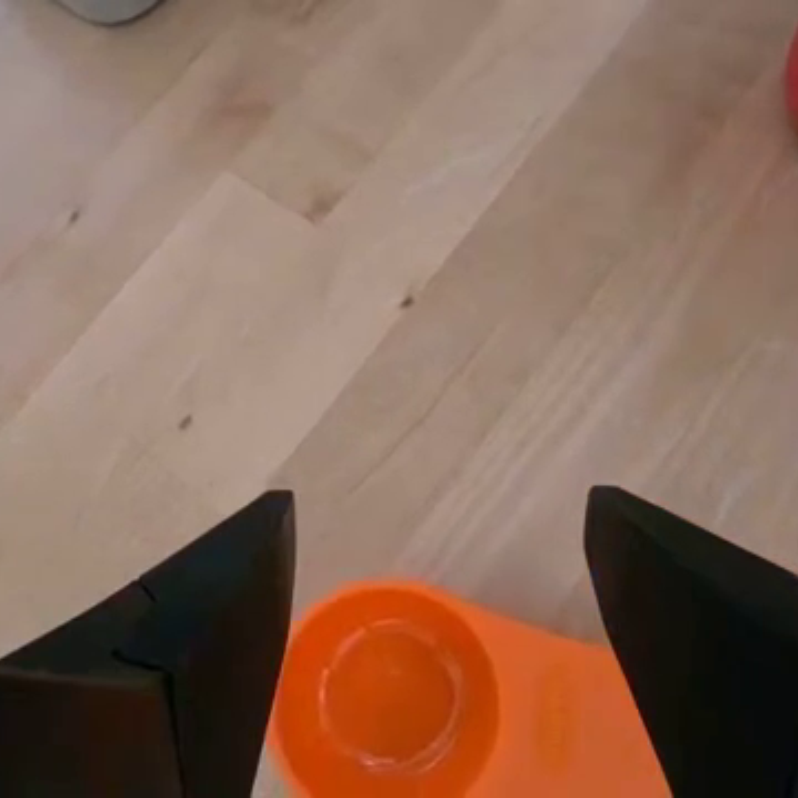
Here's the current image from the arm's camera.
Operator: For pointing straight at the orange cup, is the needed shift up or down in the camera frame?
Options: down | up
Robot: down
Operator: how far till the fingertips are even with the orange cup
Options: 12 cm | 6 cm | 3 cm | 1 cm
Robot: 6 cm
